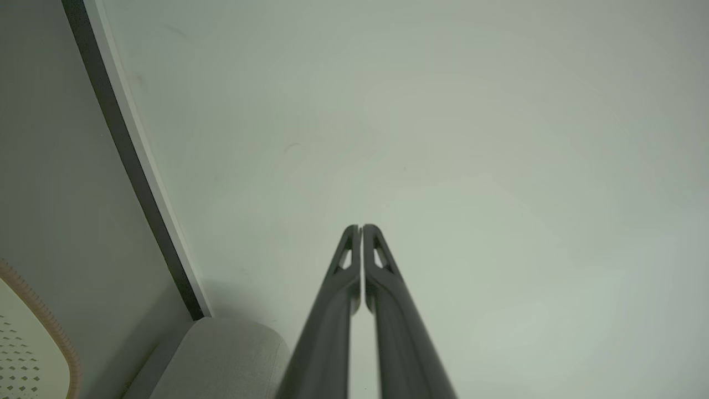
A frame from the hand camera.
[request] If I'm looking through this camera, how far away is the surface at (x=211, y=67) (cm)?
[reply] 48.7 cm
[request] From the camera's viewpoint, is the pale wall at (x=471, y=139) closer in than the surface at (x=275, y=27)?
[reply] No
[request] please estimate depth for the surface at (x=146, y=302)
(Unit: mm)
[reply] 641 mm
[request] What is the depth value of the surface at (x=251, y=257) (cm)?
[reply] 70.5 cm
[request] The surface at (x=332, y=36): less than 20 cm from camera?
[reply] No
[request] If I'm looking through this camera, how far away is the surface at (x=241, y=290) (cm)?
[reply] 76.6 cm
